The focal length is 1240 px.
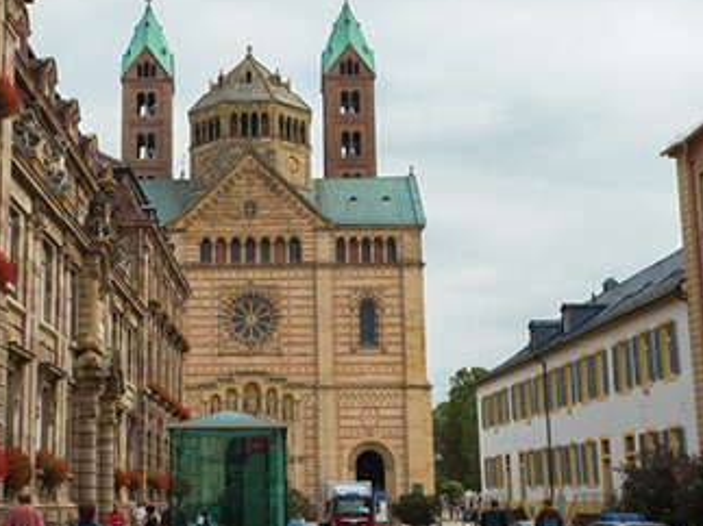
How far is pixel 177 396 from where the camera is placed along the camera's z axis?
64.3 meters

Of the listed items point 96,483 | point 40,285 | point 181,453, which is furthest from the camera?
point 96,483

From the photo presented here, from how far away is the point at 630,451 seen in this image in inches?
1705

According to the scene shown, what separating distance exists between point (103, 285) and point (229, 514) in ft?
84.3

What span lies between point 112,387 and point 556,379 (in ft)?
70.9

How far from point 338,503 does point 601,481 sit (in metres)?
15.5

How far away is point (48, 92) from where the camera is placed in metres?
32.2

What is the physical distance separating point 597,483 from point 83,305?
20653mm

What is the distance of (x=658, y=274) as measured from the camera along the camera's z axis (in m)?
47.9

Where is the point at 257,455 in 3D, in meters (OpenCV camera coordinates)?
(-0.97, 1.99, 12.79)

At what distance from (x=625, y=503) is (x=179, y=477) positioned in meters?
20.6

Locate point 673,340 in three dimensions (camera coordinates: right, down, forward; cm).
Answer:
(993, 239, 3989)

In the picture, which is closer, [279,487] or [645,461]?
[279,487]

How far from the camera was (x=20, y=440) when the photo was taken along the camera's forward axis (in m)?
27.3

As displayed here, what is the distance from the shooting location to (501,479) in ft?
206

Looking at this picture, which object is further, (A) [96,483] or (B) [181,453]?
(A) [96,483]

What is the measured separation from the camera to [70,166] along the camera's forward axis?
35.3 metres

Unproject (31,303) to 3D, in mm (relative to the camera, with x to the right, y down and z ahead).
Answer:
(-7598, 964, 28876)

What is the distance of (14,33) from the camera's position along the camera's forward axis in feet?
87.7

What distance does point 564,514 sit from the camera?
49.7 m

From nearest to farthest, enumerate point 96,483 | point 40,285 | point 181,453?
point 181,453, point 40,285, point 96,483

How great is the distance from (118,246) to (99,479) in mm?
8140

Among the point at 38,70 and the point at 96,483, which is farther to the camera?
the point at 96,483
